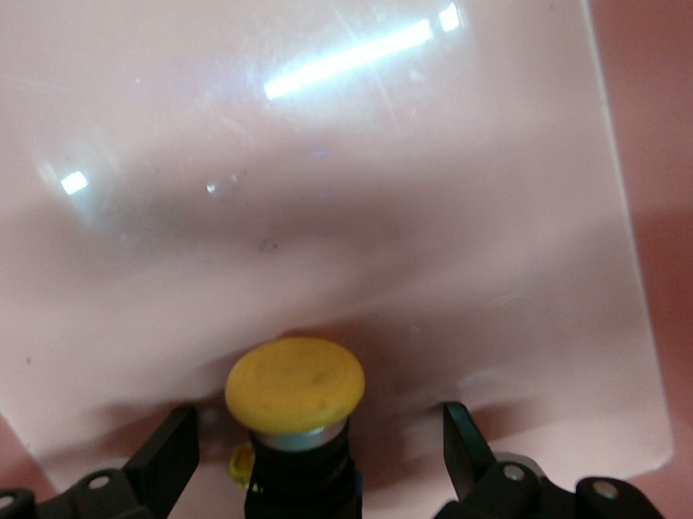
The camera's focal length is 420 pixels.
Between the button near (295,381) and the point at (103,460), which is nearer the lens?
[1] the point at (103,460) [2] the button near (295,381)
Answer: 2
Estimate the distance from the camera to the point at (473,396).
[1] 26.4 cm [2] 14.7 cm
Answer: 2
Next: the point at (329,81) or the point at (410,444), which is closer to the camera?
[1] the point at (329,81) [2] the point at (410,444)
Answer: 1
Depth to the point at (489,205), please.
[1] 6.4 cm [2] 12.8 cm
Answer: 2
